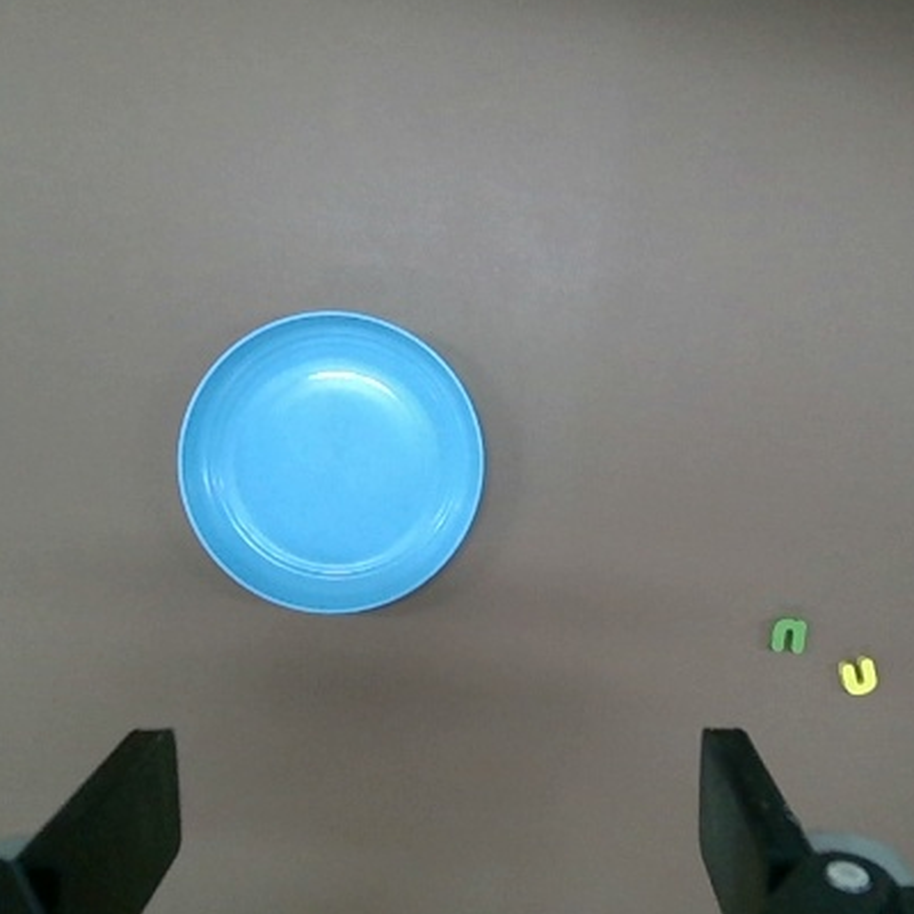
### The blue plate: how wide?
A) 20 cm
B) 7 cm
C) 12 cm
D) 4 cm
A) 20 cm

